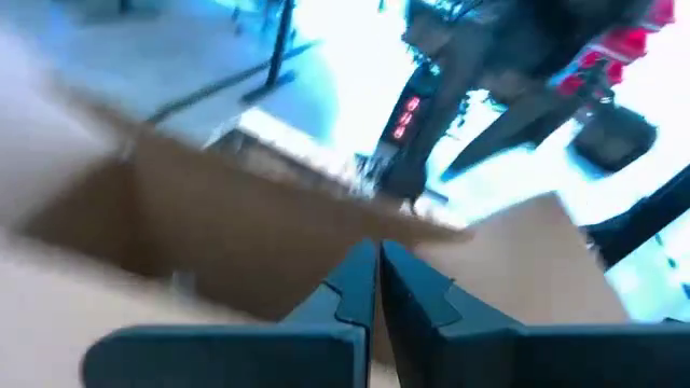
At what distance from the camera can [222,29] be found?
10.032 feet

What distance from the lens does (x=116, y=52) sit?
2.285 m

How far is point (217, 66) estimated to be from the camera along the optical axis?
258.3 centimetres

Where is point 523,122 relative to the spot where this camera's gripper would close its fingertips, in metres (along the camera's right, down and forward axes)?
(0.097, -0.065, 0.103)

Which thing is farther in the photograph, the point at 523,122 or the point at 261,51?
the point at 261,51

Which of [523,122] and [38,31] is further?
[38,31]

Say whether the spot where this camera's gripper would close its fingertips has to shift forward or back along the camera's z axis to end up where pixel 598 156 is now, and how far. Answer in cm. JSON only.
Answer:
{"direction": "forward", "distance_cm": 10.1}

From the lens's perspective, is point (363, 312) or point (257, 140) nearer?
point (363, 312)

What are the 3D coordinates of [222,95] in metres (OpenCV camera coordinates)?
(-0.835, -0.679, 2.322)

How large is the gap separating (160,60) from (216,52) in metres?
0.479

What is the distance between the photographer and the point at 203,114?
6.902 ft

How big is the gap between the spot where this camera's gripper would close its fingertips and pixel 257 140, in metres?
0.732

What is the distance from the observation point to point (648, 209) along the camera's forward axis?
21.48 inches

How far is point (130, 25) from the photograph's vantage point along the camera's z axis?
8.558 ft

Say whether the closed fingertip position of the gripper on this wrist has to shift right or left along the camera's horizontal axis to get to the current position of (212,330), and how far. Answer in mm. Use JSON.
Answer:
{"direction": "left", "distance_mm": 24}

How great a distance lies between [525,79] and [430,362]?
21.6cm

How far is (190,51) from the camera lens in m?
2.613

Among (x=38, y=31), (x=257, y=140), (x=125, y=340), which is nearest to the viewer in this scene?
(x=125, y=340)

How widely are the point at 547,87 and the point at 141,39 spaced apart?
3013 mm

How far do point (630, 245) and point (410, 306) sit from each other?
0.691 metres

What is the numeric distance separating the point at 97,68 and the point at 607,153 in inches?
103.83

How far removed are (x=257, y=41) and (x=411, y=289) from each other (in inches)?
135.46

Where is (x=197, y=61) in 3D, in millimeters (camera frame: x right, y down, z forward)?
(-1094, -986, 2531)

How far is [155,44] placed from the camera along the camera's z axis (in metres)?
2.517

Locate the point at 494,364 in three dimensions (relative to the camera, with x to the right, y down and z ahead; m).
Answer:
(0.017, 0.020, 0.040)

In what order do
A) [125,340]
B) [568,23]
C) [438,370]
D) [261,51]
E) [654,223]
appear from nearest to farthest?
[125,340] < [438,370] < [568,23] < [654,223] < [261,51]

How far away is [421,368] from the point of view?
6.7cm
